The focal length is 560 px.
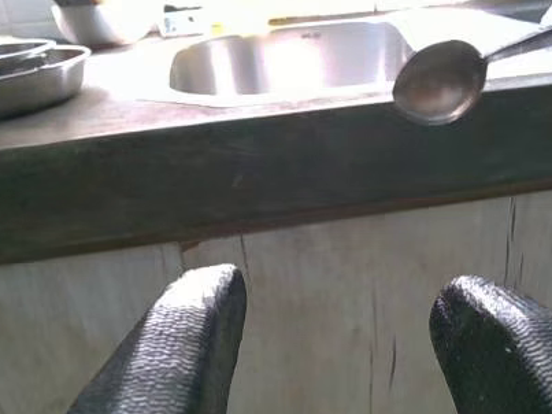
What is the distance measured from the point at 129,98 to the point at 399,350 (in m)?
0.33

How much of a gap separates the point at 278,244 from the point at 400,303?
0.13m

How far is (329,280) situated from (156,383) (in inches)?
16.20

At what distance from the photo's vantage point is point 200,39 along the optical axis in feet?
2.61

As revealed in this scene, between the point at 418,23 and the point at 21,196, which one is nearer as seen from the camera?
the point at 21,196

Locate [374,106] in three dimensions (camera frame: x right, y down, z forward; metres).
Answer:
(0.068, -0.069, 0.386)

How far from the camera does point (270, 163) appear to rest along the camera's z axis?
39.7cm

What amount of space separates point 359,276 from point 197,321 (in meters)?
0.41

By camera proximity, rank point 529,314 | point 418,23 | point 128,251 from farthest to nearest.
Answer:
1. point 418,23
2. point 128,251
3. point 529,314

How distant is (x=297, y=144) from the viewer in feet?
1.29

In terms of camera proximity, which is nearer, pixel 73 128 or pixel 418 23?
pixel 73 128

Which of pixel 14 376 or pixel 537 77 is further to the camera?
pixel 14 376

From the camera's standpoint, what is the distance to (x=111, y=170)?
1.268 ft

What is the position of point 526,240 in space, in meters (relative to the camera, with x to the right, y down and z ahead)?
(0.221, 0.030, 0.480)

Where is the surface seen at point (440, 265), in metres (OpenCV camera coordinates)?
(0.143, 0.051, 0.476)

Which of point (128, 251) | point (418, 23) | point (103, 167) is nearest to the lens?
point (103, 167)

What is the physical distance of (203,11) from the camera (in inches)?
32.30

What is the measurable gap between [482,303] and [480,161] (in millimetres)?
357

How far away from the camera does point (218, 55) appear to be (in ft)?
2.67

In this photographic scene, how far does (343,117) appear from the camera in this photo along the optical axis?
1.271 feet

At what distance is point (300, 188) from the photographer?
0.41 metres

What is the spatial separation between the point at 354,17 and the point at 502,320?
87.6cm

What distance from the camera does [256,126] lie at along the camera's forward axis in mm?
385
